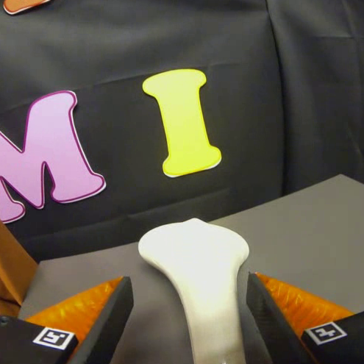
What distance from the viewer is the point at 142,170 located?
650mm

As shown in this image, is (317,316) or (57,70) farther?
(57,70)

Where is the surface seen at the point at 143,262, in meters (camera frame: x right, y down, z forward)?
(-0.044, 0.106, 0.261)

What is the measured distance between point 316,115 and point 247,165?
29.1cm

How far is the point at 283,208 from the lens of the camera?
0.978 feet

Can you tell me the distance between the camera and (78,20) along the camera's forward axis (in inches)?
17.62

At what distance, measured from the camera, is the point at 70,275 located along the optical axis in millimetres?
258

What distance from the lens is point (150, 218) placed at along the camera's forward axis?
2.329ft

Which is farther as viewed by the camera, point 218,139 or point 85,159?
point 218,139

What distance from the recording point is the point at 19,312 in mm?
201

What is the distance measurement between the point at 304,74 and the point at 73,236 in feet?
2.96

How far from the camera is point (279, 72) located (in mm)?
652

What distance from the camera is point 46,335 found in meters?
0.06

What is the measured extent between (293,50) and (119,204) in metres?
0.75

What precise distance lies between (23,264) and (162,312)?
208mm

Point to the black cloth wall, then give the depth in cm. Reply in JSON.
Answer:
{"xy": [359, 73], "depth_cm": 46.4}

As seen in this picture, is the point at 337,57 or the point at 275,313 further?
the point at 337,57

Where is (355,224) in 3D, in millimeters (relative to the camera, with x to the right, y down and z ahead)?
(204, 58, 227)
